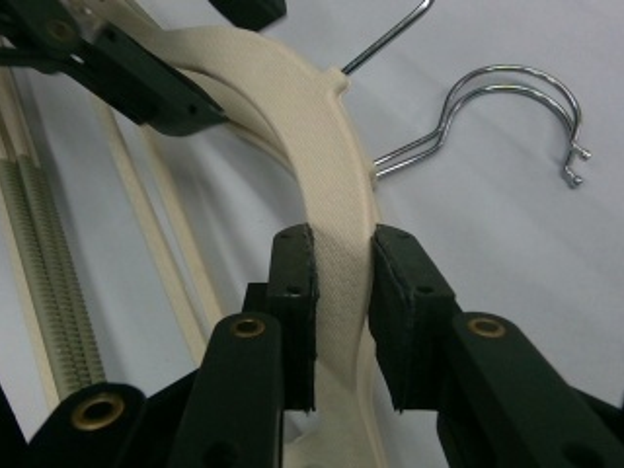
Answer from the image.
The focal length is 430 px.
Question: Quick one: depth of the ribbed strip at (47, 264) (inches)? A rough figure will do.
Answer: 6 inches.

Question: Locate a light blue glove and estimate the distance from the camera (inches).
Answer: Not found.

